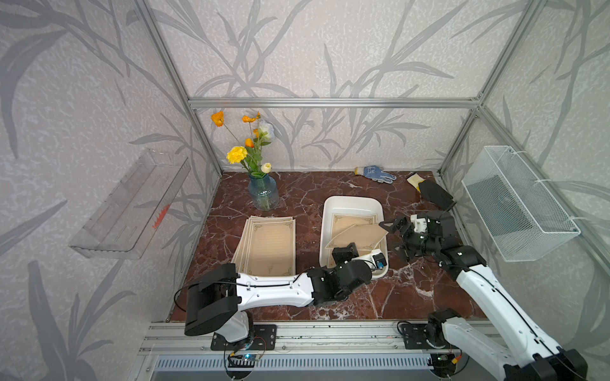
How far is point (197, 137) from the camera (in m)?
1.06
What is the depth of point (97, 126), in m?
0.59
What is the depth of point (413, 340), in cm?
74.1
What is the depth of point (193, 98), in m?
0.95
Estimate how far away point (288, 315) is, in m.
0.80
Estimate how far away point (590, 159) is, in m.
0.59
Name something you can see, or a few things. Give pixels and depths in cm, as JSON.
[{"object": "blue dotted work glove", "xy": [371, 172], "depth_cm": 120.3}, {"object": "glass vase with flowers", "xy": [264, 193], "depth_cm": 99.7}, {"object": "white wire mesh basket", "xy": [537, 228], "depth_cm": 59.8}]
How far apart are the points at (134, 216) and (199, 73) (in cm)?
56.1
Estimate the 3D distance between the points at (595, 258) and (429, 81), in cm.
73.0
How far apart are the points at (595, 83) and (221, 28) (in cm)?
106.7
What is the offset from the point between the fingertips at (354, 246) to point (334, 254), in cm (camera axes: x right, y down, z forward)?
-7.2, 0.3, -8.8
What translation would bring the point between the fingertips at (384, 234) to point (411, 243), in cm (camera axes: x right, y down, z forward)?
5.2, 0.9, -10.3
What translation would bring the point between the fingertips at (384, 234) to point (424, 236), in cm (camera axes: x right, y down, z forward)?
8.1, -1.6, -11.9
